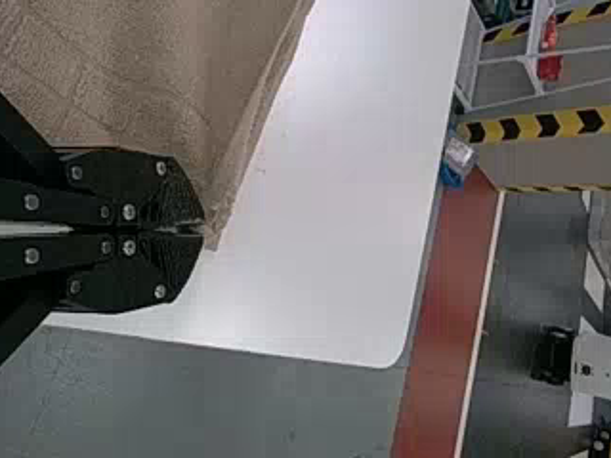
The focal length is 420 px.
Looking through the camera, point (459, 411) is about 260 cm away.
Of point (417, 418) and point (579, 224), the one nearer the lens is point (417, 418).
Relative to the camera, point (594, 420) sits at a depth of 685 cm.
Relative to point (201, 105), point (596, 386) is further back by 343 cm.
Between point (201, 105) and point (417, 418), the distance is 231 cm.
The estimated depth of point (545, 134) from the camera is 202 cm.
